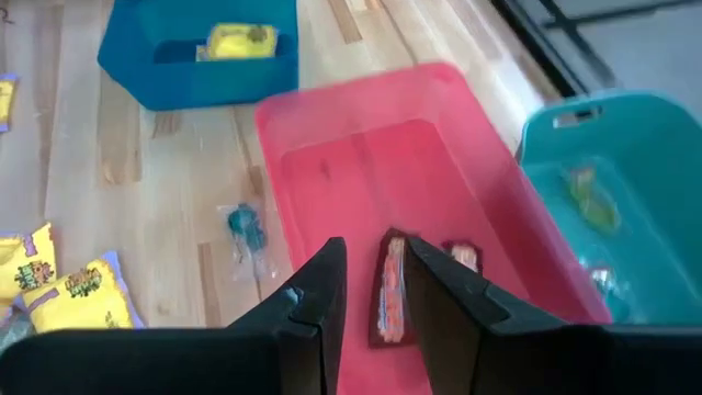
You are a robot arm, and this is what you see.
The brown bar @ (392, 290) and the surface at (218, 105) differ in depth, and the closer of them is the brown bar @ (392, 290).
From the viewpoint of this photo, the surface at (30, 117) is 37.2 cm away.
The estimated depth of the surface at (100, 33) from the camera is 43.5 cm.
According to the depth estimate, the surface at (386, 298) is 27.2 cm from the camera.
